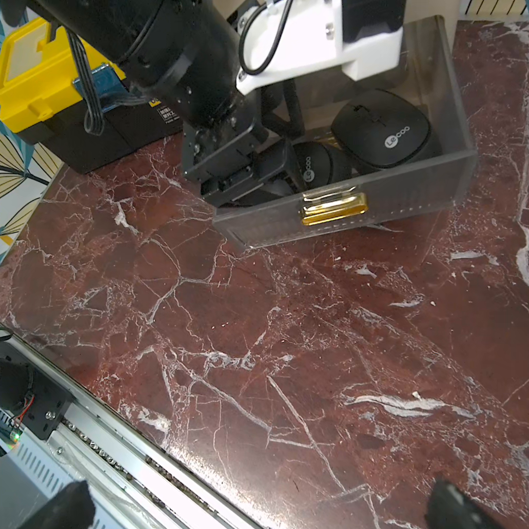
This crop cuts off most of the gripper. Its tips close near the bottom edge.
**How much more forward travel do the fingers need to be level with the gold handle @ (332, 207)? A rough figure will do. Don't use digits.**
Twenty centimetres

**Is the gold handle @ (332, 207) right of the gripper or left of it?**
Right

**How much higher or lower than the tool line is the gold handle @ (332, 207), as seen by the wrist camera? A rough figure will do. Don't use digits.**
Three centimetres up

